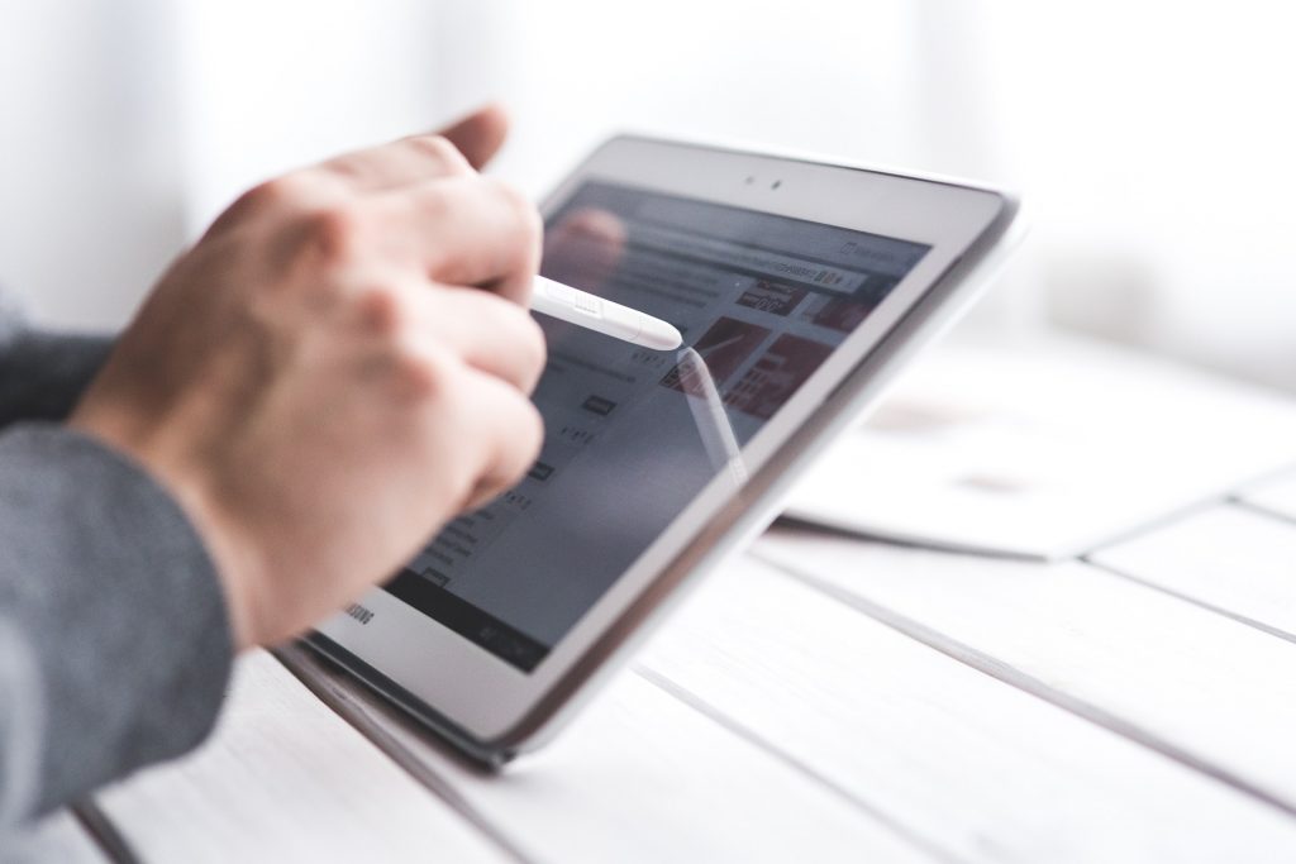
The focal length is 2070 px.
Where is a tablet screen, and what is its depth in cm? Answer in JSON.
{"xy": [647, 400], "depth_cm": 49.9}
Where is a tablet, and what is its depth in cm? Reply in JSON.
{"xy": [666, 418], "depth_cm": 49.0}
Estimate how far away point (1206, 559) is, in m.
0.589
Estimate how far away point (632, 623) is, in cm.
45.1
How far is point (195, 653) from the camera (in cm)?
38.9
